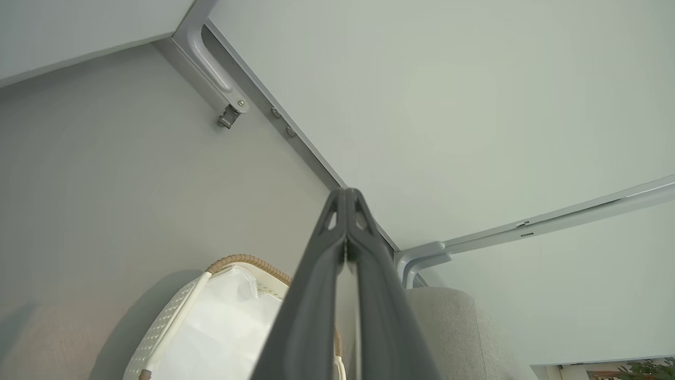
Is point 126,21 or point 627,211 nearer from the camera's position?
point 126,21

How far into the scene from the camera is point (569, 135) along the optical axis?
0.581 meters

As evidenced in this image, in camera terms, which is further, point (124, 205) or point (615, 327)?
point (615, 327)

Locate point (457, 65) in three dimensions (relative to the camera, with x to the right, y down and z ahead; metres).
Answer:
(0.258, -0.267, 0.546)

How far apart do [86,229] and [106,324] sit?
14.2 centimetres

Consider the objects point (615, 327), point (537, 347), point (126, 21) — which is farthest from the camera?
point (537, 347)

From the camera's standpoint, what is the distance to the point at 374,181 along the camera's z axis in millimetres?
797

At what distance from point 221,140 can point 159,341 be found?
0.455 meters

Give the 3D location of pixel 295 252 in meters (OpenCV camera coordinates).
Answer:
(-0.106, 0.160, 0.677)

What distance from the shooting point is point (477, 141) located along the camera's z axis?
25.35 inches

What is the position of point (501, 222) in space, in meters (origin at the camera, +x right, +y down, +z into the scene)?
(0.500, 0.098, 0.788)

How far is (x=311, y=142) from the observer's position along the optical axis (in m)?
0.760

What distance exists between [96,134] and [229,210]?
0.869 ft

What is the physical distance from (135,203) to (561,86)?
2.801 feet

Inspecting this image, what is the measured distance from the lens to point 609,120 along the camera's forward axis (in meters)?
0.538

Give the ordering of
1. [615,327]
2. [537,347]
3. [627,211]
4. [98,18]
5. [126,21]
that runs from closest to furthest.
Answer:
[98,18], [126,21], [627,211], [615,327], [537,347]

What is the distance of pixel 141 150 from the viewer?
0.471 m

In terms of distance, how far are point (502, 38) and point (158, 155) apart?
0.709 m

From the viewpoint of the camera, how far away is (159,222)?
1.500 ft

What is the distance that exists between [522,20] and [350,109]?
392 millimetres

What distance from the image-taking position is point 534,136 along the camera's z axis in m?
0.602

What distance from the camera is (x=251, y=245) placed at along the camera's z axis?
23.02 inches

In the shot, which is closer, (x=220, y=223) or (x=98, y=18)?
(x=98, y=18)
